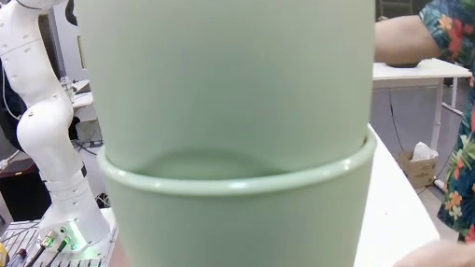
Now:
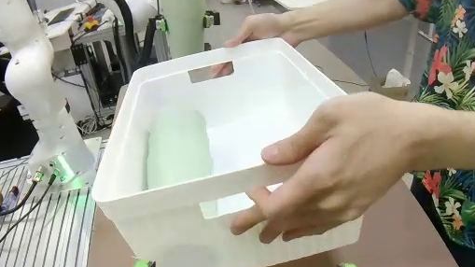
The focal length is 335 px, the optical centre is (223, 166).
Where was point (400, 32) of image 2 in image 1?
[425, 105]
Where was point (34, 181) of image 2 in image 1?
[43, 246]
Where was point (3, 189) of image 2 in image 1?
[10, 251]
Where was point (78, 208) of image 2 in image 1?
out of view
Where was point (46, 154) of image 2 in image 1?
[57, 219]
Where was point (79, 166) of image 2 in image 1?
[93, 235]
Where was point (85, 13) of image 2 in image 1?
hidden
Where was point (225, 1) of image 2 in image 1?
hidden
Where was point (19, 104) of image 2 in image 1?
[40, 169]
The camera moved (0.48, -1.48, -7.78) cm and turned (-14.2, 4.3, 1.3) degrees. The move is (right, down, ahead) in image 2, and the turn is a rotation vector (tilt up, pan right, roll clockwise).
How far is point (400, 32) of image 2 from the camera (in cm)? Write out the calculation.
Same point in image 1: (425, 105)
Lens distortion: too large to triangulate
Depth ≈ 368.6 cm
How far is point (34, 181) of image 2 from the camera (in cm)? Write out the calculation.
Same point in image 1: (43, 246)
Lens distortion: too large to triangulate
Depth ≈ 83.2 cm
